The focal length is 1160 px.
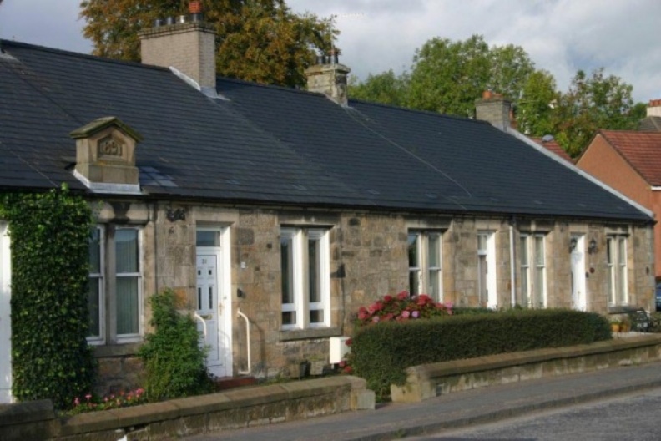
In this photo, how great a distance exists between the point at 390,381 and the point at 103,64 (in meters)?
9.01

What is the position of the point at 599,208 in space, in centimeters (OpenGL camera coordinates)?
(719, 32, -3111)

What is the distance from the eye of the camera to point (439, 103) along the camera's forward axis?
2625 inches

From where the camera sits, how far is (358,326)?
2167cm

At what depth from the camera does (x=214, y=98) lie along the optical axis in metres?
24.6

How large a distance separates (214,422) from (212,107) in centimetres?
1051

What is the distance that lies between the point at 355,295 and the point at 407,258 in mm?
1901

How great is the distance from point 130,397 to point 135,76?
885cm

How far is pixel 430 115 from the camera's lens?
3269cm

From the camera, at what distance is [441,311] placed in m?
21.7

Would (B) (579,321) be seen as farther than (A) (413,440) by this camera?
Yes

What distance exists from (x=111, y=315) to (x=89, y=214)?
1.70 metres

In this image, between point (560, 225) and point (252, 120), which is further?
point (560, 225)

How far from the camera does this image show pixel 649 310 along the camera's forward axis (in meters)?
33.7

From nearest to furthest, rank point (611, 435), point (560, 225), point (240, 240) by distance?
point (611, 435), point (240, 240), point (560, 225)

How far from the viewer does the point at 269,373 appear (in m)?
20.0

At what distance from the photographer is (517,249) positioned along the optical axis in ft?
90.3

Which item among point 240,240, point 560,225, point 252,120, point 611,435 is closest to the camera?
point 611,435

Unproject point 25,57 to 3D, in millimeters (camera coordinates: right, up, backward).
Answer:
(-5508, 2946, -21016)

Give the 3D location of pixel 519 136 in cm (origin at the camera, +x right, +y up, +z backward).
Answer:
(579, 257, -3562)

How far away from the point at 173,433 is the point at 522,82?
58.8 meters

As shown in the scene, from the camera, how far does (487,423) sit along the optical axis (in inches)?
642

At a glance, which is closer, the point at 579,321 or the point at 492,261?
the point at 579,321
